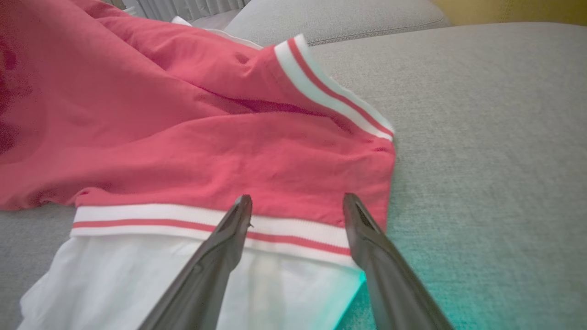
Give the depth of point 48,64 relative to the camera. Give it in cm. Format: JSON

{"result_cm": 14.4}

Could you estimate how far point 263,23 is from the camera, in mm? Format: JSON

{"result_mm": 506}

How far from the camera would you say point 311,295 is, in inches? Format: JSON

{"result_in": 3.5}

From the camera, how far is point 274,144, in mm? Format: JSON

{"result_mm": 129}

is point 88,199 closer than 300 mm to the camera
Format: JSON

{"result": true}

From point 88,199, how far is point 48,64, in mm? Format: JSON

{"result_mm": 104}

